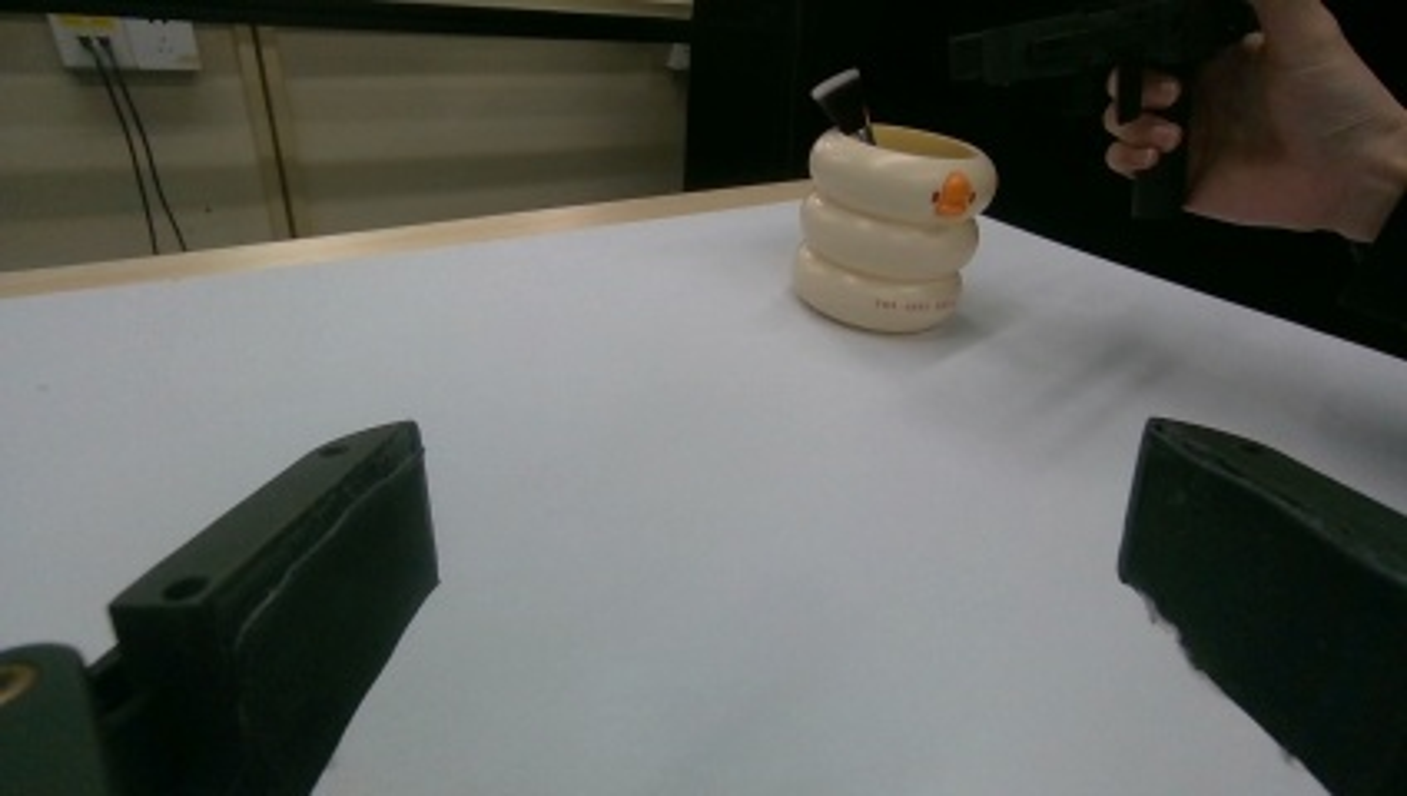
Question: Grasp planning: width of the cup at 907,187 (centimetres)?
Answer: 9.7

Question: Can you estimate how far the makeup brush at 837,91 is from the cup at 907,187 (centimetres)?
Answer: 6.8

